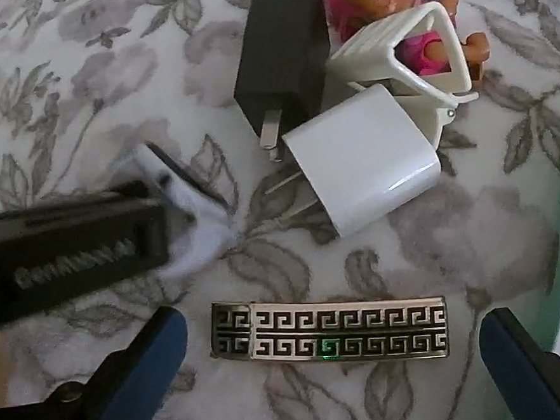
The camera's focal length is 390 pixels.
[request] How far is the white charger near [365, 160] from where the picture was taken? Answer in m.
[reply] 0.127 metres
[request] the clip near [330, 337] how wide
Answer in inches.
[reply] 0.7 inches
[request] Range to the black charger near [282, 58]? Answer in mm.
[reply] 133 millimetres
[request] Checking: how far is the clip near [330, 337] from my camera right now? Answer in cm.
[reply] 11.8 centimetres
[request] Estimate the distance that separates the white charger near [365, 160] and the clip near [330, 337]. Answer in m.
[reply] 0.058 metres
